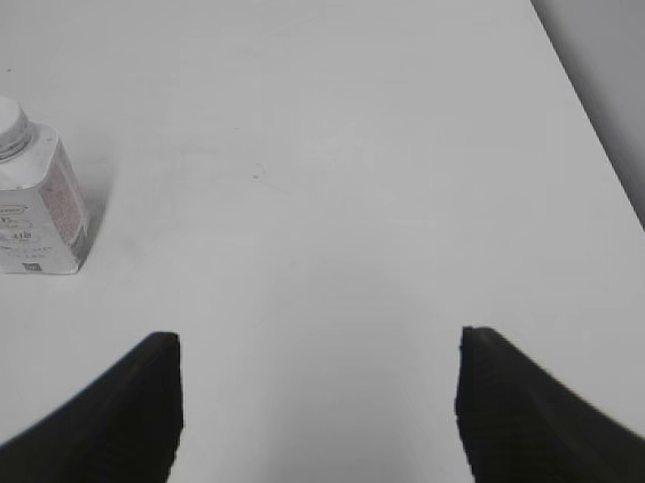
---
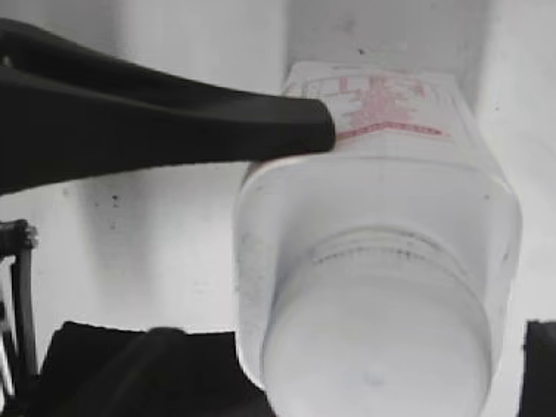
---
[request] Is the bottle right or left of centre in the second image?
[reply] right
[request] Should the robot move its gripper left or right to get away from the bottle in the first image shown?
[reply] right
